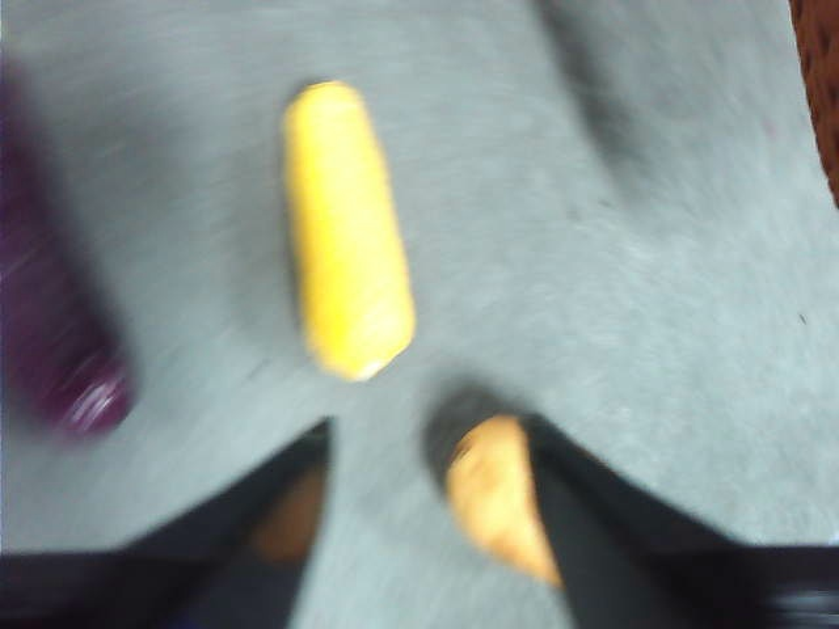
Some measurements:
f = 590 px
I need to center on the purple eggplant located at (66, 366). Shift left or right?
Left

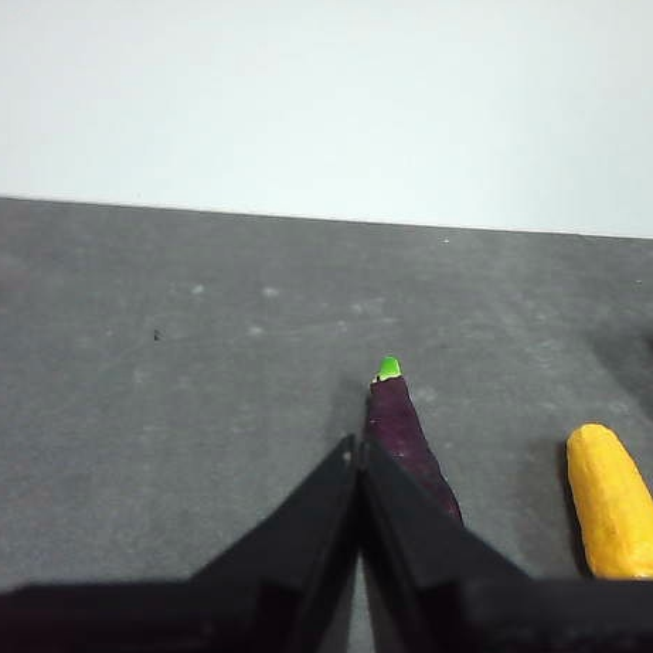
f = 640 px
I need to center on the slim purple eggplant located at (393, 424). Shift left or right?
Right

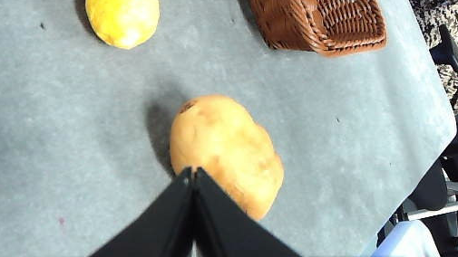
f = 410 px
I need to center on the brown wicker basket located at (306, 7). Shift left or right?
Right

